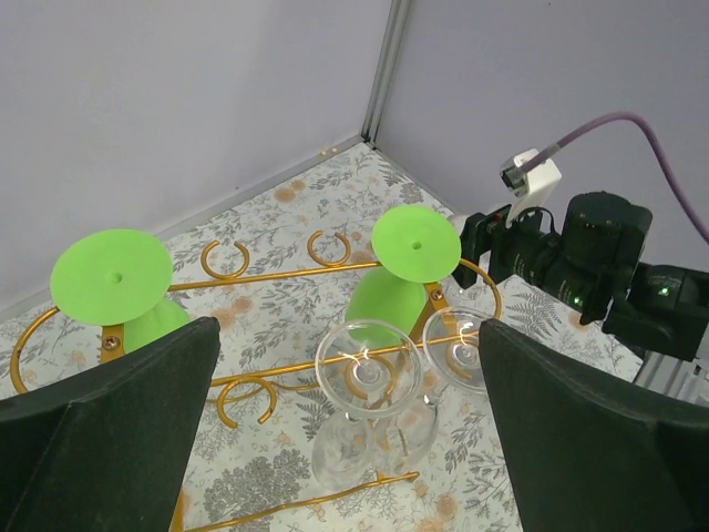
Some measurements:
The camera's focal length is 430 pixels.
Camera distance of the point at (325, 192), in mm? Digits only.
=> 860
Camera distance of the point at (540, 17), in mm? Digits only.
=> 655
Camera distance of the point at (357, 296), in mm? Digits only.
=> 444
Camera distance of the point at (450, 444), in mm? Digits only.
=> 603
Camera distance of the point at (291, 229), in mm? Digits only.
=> 786
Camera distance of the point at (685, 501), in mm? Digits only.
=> 60
